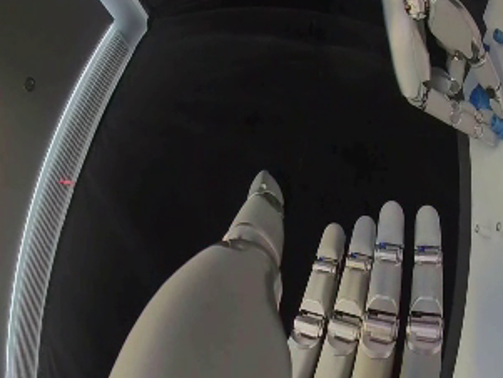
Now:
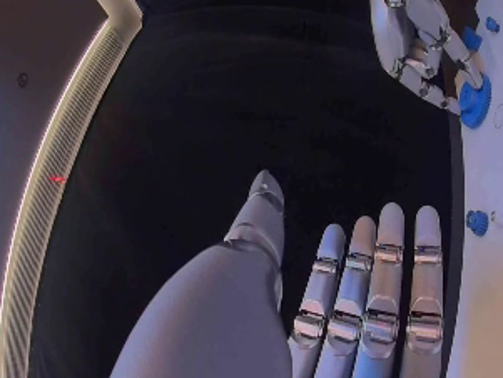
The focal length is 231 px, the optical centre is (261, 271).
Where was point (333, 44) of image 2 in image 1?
[340, 46]
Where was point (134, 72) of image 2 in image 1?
[141, 76]
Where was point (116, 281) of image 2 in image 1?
[126, 284]
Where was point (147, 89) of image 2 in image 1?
[155, 93]
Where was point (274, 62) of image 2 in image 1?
[282, 65]
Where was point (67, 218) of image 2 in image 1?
[76, 221]
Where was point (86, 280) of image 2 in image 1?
[96, 283]
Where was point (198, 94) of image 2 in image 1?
[205, 98]
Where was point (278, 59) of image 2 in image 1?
[285, 62]
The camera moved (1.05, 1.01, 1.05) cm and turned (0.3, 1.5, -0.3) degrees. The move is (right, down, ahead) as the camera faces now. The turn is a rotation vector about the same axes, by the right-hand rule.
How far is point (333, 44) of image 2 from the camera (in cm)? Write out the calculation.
Same point in image 1: (340, 46)
Lens distortion: too large to triangulate
Estimated depth ≈ 62.6 cm
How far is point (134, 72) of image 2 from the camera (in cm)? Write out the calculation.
Same point in image 1: (141, 76)
Lens distortion: too large to triangulate
Estimated depth ≈ 85.2 cm
